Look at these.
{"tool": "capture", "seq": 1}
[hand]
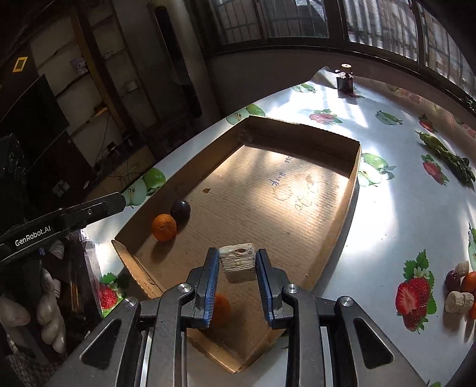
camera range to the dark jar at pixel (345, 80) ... 0.391 metres
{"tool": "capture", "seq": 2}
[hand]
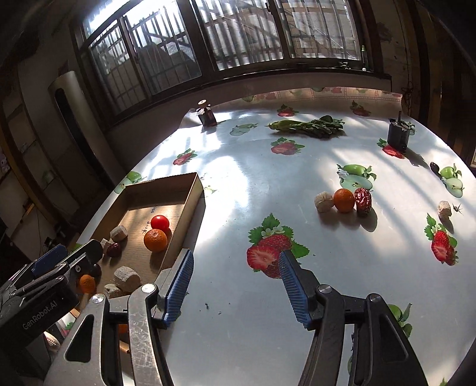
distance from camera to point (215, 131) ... 0.568 metres
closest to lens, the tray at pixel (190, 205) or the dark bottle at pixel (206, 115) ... the tray
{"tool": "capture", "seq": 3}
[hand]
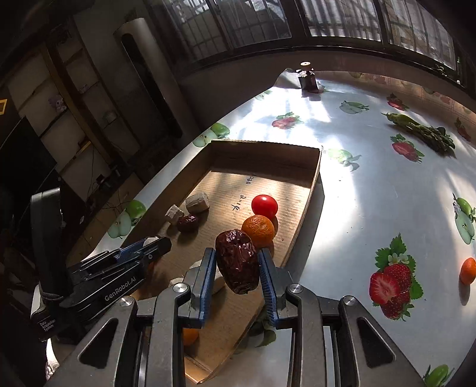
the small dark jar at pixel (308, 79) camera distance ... 0.445 metres
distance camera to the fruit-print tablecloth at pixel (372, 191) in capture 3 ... 0.197 metres
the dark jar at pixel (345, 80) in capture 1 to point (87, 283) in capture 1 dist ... 0.767 metres
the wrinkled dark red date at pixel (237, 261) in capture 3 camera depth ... 0.111 metres
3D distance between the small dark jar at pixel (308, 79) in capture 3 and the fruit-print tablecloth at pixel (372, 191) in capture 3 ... 0.458 metres
